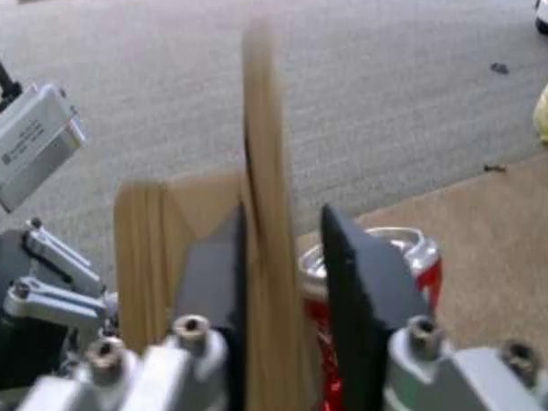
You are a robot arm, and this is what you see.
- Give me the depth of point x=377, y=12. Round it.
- 1.8 metres.
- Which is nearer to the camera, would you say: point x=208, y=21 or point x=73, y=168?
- Point x=73, y=168.
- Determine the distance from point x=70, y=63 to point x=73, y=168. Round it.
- 0.6 metres.
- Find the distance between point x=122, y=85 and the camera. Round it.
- 1.3 metres.
